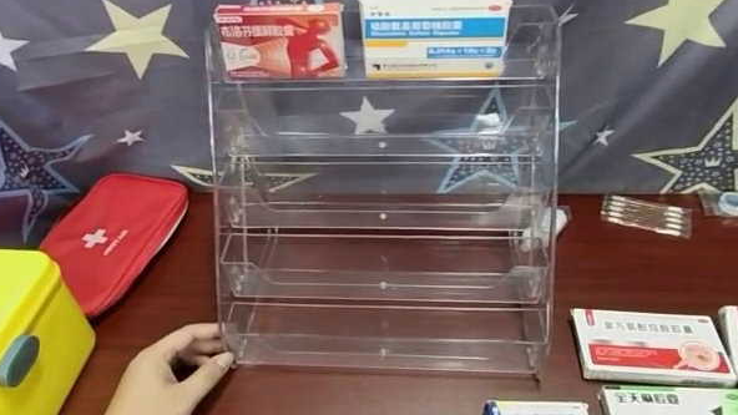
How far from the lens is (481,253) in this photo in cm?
75.5

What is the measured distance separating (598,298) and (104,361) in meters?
0.536

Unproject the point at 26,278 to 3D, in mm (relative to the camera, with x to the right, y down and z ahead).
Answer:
(-310, 70, 544)

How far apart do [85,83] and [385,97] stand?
0.366 m

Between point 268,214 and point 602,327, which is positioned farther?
point 268,214

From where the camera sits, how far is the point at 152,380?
542 mm

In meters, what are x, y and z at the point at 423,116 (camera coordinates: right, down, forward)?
(0.064, -0.122, 0.712)

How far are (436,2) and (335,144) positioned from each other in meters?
0.301

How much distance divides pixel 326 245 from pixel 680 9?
485mm

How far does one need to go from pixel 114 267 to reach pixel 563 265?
52.8 centimetres

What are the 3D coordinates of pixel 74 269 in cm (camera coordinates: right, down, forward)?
(-35.1, 8.0, 71.5)

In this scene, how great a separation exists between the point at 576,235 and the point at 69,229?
0.647 m

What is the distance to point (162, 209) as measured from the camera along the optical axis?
76.8 centimetres

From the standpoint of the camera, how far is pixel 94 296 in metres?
0.672

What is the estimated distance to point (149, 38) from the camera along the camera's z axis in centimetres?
68.2

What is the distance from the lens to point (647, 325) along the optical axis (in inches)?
24.52

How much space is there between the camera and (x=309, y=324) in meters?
0.661

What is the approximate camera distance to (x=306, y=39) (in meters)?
0.526

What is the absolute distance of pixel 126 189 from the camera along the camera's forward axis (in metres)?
0.800
